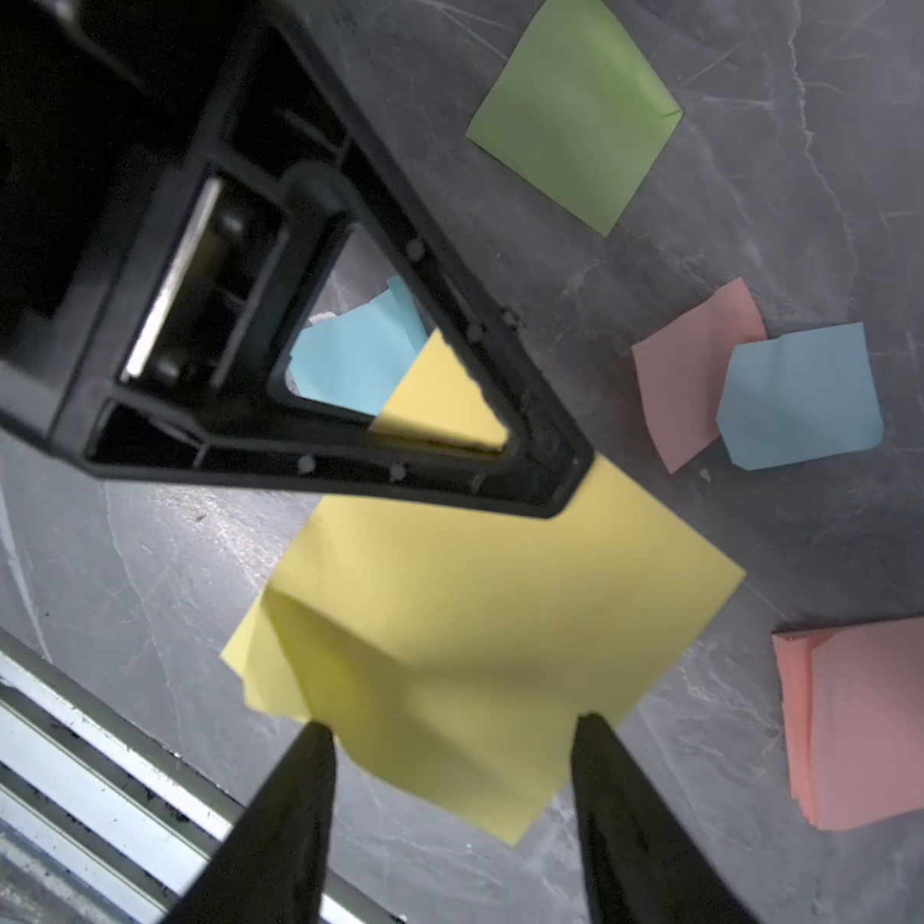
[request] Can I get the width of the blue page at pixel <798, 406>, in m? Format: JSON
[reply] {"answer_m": 0.066}
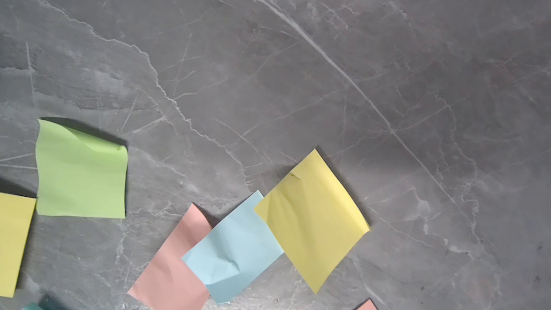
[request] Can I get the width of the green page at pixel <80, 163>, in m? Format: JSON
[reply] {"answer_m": 0.075}
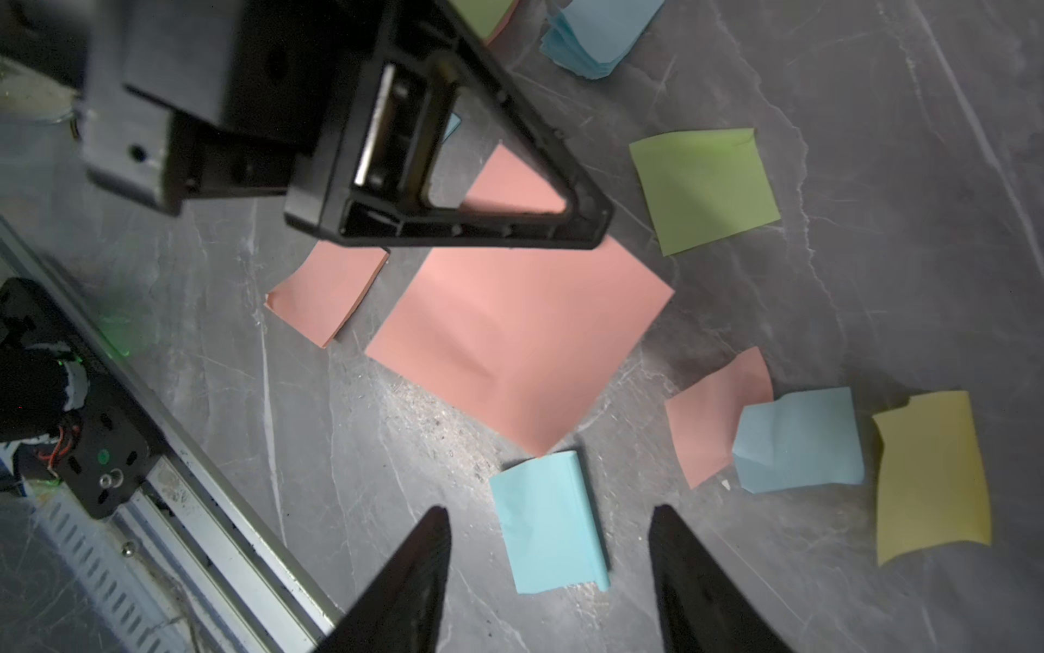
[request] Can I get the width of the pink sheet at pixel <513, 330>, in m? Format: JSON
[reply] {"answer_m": 0.075}
